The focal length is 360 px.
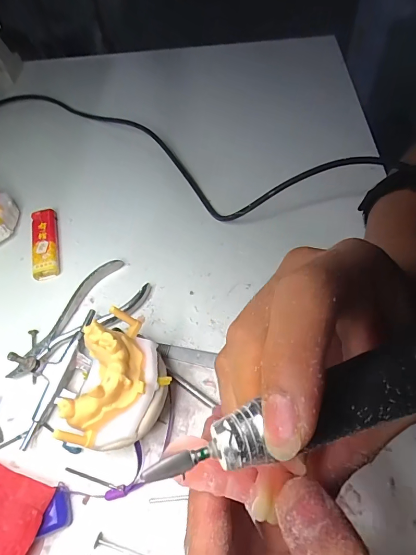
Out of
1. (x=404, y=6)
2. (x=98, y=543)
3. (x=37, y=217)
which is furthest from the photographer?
(x=404, y=6)

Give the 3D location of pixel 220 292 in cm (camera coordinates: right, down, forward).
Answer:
(1.1, 1.3, 30.2)

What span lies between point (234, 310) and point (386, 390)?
0.186m

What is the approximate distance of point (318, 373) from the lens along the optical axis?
0.094 m

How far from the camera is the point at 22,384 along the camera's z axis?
0.271 metres

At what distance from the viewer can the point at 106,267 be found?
315 millimetres

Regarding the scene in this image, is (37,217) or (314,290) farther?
(37,217)

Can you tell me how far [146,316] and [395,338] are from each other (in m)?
0.202

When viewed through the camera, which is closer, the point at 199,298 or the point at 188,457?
the point at 188,457

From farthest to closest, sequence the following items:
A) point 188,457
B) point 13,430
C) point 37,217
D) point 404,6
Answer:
point 404,6
point 37,217
point 13,430
point 188,457

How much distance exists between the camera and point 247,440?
3.90 inches

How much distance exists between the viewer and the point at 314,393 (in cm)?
9.2

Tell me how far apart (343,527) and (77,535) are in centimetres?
17.4

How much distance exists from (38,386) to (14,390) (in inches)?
0.68

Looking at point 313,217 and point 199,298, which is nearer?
point 199,298

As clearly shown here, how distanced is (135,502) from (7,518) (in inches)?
2.85

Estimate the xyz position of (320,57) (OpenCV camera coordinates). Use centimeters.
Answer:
(18.0, -35.1, 57.4)

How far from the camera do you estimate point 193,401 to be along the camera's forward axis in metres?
0.249

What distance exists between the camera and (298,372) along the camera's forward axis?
3.70 inches

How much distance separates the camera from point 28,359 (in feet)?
0.834

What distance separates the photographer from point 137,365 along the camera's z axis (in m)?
0.218

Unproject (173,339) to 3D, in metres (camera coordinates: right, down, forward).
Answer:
(-0.027, 0.049, 0.279)
